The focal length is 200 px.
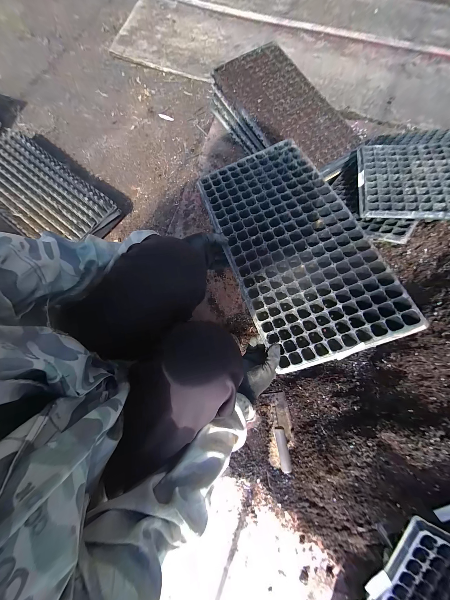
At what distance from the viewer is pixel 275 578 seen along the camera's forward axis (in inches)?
20.49

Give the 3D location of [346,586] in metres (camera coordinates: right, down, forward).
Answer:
(0.317, 0.749, 0.516)

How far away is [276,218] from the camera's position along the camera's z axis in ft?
1.462

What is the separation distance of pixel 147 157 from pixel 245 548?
1353 millimetres

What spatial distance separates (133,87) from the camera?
0.910 metres

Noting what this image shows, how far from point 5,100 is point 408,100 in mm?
1801

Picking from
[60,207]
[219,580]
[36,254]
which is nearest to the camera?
[36,254]

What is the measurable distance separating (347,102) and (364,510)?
4.827 ft

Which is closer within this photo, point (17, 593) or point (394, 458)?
point (17, 593)

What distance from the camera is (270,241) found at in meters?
0.434

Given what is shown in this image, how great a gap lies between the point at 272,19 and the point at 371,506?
6.438 ft

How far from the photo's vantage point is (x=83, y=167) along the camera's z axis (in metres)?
0.810

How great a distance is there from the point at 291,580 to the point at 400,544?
0.378 m

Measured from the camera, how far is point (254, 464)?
0.561m

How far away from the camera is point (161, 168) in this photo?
812 millimetres

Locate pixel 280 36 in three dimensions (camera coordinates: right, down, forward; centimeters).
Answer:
(27.0, -127.9, 95.8)

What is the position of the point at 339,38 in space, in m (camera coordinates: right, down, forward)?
(0.562, -1.286, 0.967)

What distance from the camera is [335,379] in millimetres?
583

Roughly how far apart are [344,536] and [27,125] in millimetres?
1841

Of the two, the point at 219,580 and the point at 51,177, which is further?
the point at 51,177

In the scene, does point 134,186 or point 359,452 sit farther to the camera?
point 134,186

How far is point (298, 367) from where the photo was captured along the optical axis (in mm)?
395

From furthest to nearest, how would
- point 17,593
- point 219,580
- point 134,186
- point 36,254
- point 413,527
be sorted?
point 134,186 > point 219,580 > point 413,527 > point 36,254 > point 17,593
